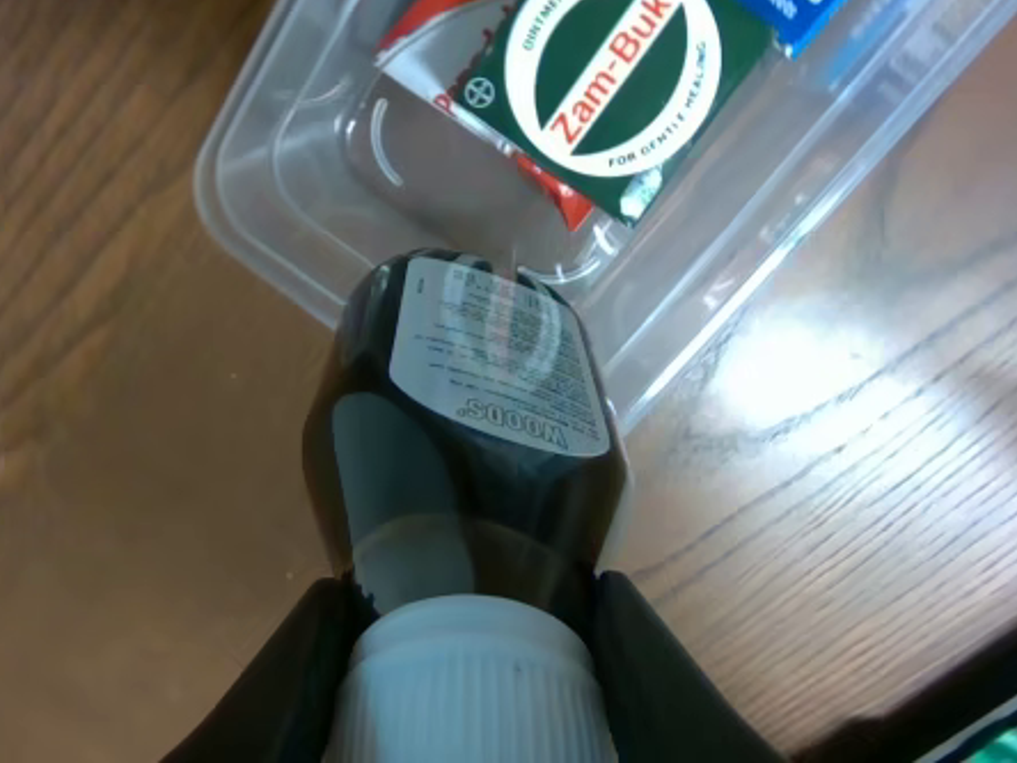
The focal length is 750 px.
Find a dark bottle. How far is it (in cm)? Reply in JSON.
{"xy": [461, 445], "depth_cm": 9.8}
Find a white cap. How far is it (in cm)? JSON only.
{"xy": [468, 690], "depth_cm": 7.1}
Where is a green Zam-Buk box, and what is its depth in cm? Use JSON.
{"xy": [631, 44], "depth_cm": 19.3}
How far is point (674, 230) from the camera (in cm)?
27.3
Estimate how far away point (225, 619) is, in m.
0.364
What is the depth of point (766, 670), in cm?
33.3
